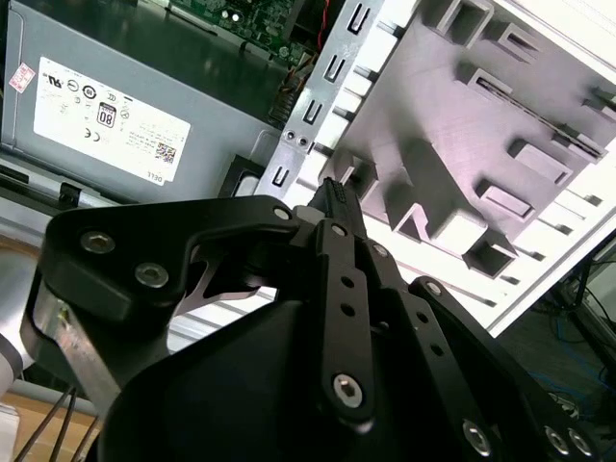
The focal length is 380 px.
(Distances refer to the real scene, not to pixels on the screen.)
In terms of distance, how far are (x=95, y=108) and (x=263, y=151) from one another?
0.090m

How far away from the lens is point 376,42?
0.317 m

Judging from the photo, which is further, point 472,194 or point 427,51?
point 472,194

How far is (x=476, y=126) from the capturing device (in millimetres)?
344

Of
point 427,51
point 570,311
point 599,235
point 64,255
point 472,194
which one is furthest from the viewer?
point 570,311

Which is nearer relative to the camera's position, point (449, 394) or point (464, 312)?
point (449, 394)

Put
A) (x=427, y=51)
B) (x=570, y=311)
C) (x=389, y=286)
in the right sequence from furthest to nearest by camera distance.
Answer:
1. (x=570, y=311)
2. (x=427, y=51)
3. (x=389, y=286)

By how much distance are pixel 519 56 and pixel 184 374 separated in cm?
33.4

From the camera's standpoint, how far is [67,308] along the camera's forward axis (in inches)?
2.84

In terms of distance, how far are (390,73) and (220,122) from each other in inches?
7.43

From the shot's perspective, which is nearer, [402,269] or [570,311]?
[402,269]

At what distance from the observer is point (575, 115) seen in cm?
33.4

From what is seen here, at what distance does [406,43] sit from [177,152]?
0.216 metres

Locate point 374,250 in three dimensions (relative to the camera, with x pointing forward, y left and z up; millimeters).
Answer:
(124, -22, -7)

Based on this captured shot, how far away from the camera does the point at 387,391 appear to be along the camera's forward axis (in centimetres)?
7.8

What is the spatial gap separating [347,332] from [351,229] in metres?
0.059

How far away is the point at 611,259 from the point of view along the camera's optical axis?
1.245m

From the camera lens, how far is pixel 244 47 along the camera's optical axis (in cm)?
31.4

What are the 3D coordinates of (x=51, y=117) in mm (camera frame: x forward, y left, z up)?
(200, 136, 59)

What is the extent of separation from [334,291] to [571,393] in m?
2.307

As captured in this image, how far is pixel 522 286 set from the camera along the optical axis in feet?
1.473

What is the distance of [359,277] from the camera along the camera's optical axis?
9.9cm

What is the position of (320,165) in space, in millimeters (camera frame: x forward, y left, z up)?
(377, -14, 63)
